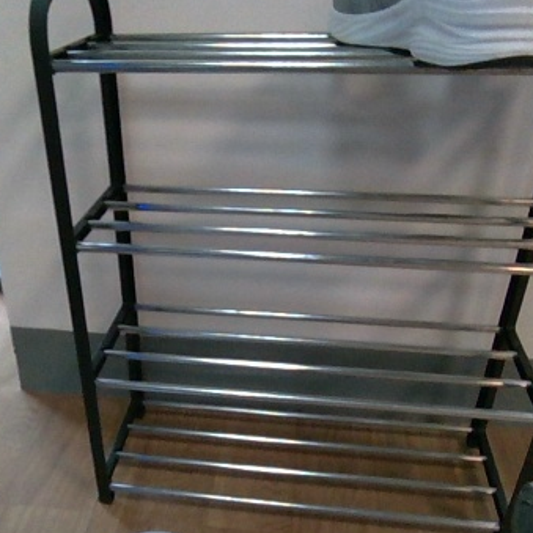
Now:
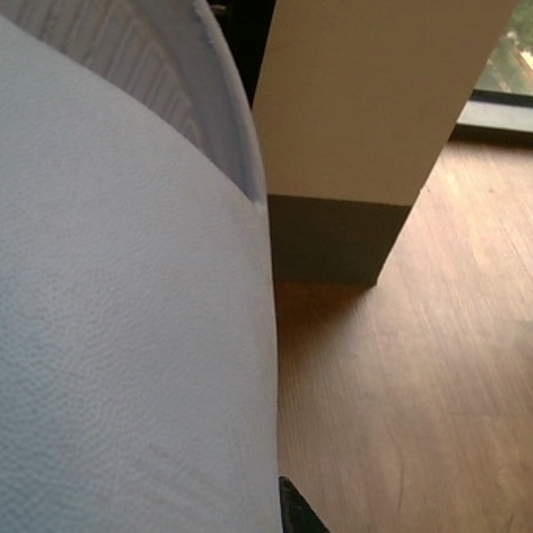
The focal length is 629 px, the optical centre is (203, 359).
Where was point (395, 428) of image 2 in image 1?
out of view
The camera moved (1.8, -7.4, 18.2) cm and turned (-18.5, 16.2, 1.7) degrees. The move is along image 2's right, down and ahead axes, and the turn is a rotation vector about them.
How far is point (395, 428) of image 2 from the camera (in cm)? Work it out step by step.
In image 1: out of view, so can't triangulate
Depth by eye ≈ 64.8 cm
